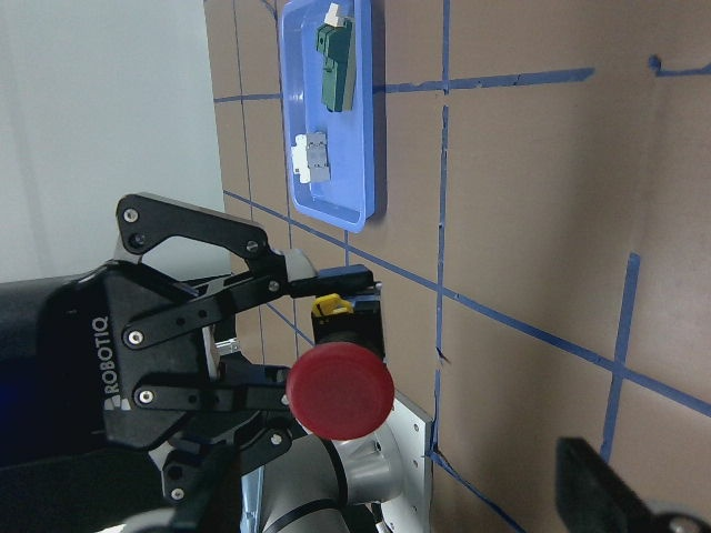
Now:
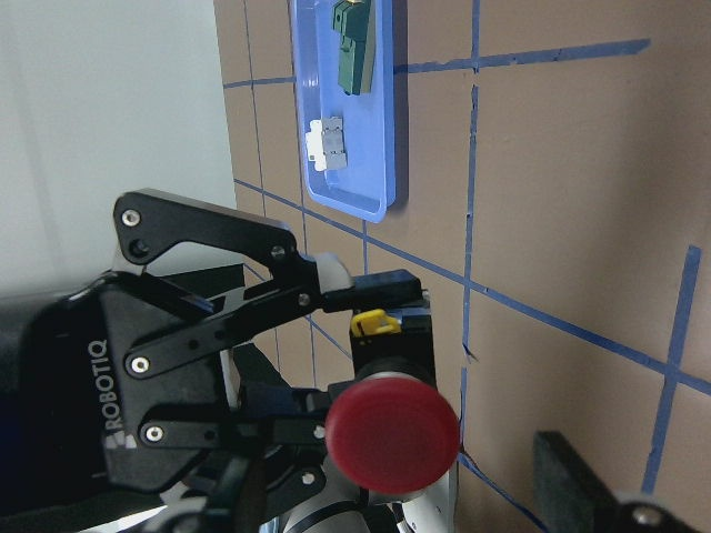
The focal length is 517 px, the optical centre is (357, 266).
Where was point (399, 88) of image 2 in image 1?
[377, 106]
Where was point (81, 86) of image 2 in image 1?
[74, 98]
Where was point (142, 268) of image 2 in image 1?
[139, 257]
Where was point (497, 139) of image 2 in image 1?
[465, 155]
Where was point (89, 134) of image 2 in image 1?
[81, 146]
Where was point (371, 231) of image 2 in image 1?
[352, 241]
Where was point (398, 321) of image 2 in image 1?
[351, 304]
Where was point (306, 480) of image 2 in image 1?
[274, 441]
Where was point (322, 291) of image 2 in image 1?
[289, 280]
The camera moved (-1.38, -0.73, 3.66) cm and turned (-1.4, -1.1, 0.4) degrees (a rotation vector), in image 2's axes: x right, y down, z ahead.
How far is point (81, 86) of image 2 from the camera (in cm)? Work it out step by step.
In image 1: (74, 98)
Lens distortion: small
Corrected for the turn = (74, 98) rotated by (1.4, 1.1, -0.4) degrees = (83, 88)
Disparity in x = 83 - 81 = 2 px, too small to triangulate
Estimated depth ≈ 147.7 cm
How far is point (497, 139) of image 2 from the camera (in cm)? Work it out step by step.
In image 1: (465, 155)
Lens distortion: small
Corrected for the turn = (465, 155) rotated by (1.4, 1.1, -0.4) degrees = (475, 140)
Disparity in x = 475 - 497 = -22 px
Pixels from centre = 475 - 357 = 118 px
Depth = (focal length * move right - pixels from centre * move ahead) / disparity = (517 * (-1.38) - 118 * 3.66) / (-22) = (-713.46 - 431.88) / (-22) = -1145.34 / (-22) = 52.1 cm
